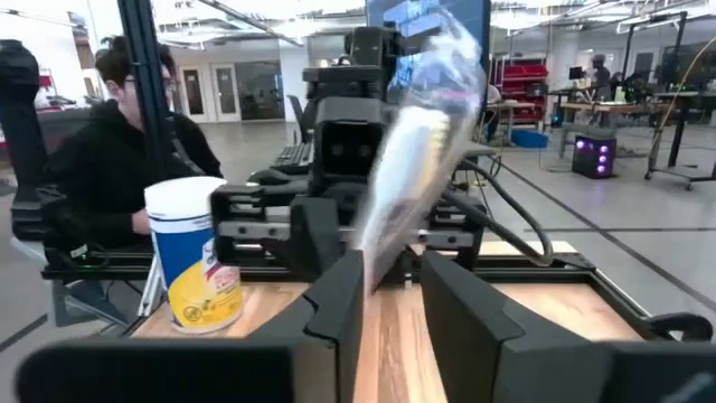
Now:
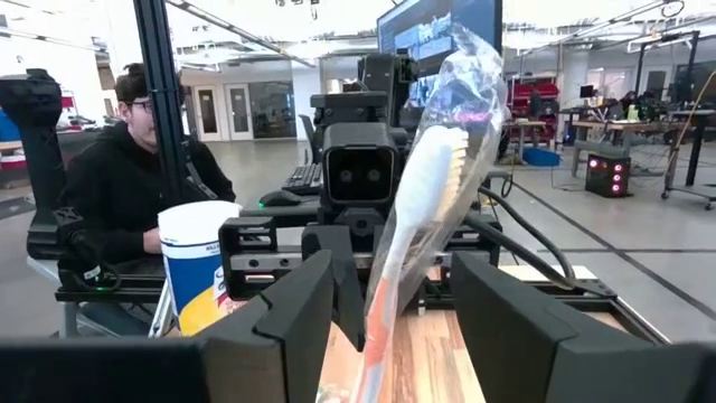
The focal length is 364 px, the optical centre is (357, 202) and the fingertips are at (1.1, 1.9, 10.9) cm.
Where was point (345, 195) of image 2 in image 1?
[335, 169]
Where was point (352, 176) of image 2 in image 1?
[344, 150]
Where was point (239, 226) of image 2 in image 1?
[229, 194]
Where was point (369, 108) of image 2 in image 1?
[362, 82]
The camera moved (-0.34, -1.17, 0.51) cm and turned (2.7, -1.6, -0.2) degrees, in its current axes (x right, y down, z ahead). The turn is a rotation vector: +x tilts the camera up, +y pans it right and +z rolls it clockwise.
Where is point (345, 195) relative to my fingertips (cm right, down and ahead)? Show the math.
Same point in image 1: (335, 169)
Lens distortion: small
Corrected for the turn = (335, 169) rotated by (-2.7, 1.6, 0.2) degrees = (345, 186)
Parallax in y = 186 - 195 = -9 px, too small to triangulate
Depth ≈ 25.2 cm
Right of the camera = (x - centre x) · depth / focal length = (345 - 357) · 25.2 / 364 = -0.8 cm
Down from the camera = (y - centre y) · depth / focal length = (195 - 202) · 25.2 / 364 = -0.5 cm
Offset = (right, down, depth) - fingertips = (-0.8, -0.5, 25.2) - (1.1, 1.9, 10.9) = (-1.9, -2.4, 14.3) cm
If I closed now, would that point be between the fingertips? no
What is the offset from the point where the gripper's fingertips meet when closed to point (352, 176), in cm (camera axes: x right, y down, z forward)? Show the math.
Same point in image 1: (344, 150)
Lens distortion: small
Corrected for the turn = (344, 150) rotated by (-2.7, 1.6, 0.2) degrees = (354, 167)
Parallax in y = 167 - 176 = -9 px, too small to triangulate
Depth ≈ 24.5 cm
Right of the camera = (x - centre x) · depth / focal length = (352 - 357) · 24.5 / 364 = -0.3 cm
Down from the camera = (y - centre y) · depth / focal length = (176 - 202) · 24.5 / 364 = -1.8 cm
Offset = (right, down, depth) - fingertips = (-0.3, -1.8, 24.5) - (1.1, 1.9, 10.9) = (-1.4, -3.7, 13.6) cm
If I closed now, would that point be between the fingertips? no
